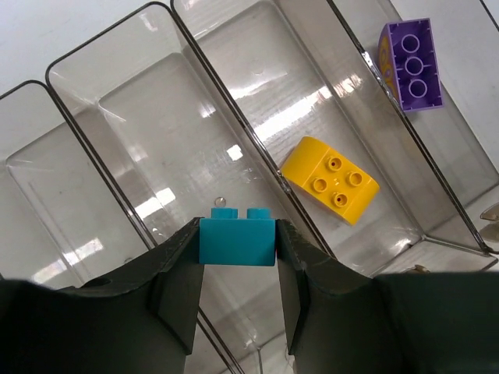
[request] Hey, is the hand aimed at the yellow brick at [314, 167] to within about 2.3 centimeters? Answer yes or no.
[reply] No.
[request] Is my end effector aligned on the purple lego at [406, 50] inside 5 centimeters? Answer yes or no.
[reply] No.
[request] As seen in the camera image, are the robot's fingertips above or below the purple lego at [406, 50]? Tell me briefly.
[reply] The robot's fingertips appear below the purple lego at [406, 50] in the camera image.
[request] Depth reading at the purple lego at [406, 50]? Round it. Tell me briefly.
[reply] Seen from the camera, the purple lego at [406, 50] lies at a depth of 22 centimeters.
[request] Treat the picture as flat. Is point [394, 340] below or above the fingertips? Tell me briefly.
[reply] In the picture, point [394, 340] is below the fingertips.
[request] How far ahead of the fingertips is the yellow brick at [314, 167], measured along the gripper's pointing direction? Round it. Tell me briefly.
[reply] The gripper's remaining advance to be level with the yellow brick at [314, 167] is 5 centimeters.
